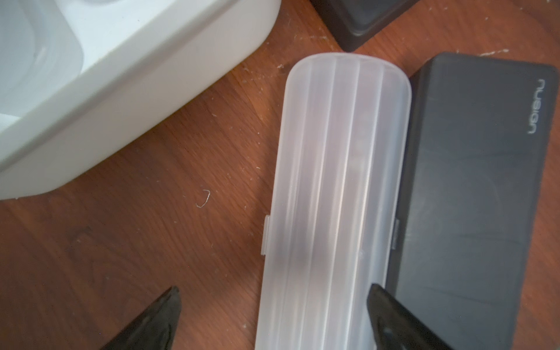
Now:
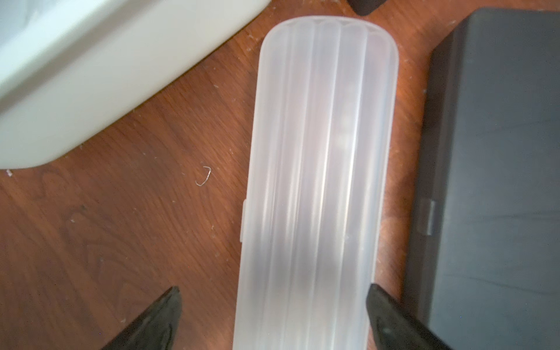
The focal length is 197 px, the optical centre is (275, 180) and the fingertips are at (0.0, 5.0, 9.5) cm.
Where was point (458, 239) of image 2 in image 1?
[417, 254]
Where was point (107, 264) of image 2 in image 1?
[112, 281]
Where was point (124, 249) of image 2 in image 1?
[129, 267]
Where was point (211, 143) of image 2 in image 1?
[210, 167]
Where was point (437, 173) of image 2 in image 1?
[402, 195]
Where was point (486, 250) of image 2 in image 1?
[440, 263]
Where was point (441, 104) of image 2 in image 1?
[410, 134]
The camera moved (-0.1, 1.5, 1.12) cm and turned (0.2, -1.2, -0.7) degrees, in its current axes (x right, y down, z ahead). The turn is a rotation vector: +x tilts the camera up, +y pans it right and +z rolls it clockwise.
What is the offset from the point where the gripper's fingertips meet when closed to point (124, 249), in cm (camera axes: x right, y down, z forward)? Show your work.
Same point in image 1: (129, 267)
Lens distortion: small, but non-square pixels can throw off triangulation
Depth ≈ 14.2 cm
Right of the camera ≈ -10.9 cm
Down from the camera ≈ 4.7 cm
From the fingertips = (right, down, depth) − fingertips = (-10.9, 4.7, 14.2) − (0.0, 5.0, 9.5) = (-10.9, -0.3, 4.7) cm
Between the fingers? no
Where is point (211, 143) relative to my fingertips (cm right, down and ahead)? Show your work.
Same point in image 1: (210, 167)
Lens distortion: small
Without the rotation = (210, 167) rotated by (-0.2, 1.2, 0.7) degrees = (215, 167)
Disparity in y = 167 − 143 = 24 px
Pixels from centre = 167 − 180 = -13 px
Depth = (focal length × move down − pixels from centre × move ahead) / disparity = (197 × 1.5 − (-13) × 1.12) / 24 = (295.5 − (-14.56)) / 24 = 310.06 / 24 = 12.9 cm
Right of the camera ≈ -4.3 cm
Down from the camera ≈ -2.3 cm
From the fingertips = (right, down, depth) − fingertips = (-4.3, -2.3, 12.9) − (0.0, 5.0, 9.5) = (-4.3, -7.3, 3.4) cm
Between the fingers? no
